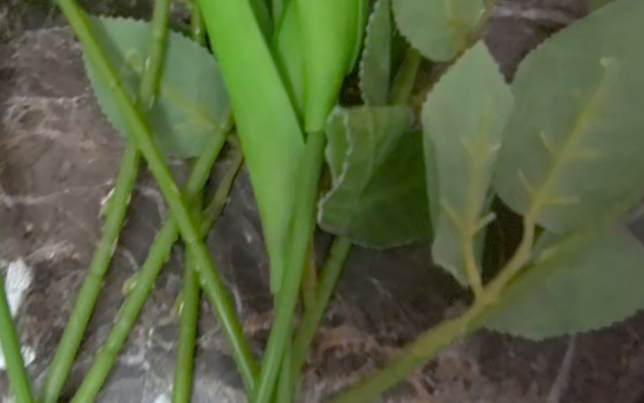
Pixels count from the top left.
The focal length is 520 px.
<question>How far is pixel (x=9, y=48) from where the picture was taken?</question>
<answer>6.1 inches.</answer>
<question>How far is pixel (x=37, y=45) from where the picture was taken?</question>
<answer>6.2 inches.</answer>
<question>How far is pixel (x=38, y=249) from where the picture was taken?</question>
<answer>6.1 inches.</answer>
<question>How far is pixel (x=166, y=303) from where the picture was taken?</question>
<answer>6.2 inches.</answer>
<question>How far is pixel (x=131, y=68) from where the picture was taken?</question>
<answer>5.9 inches.</answer>
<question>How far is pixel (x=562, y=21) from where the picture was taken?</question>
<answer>6.8 inches.</answer>
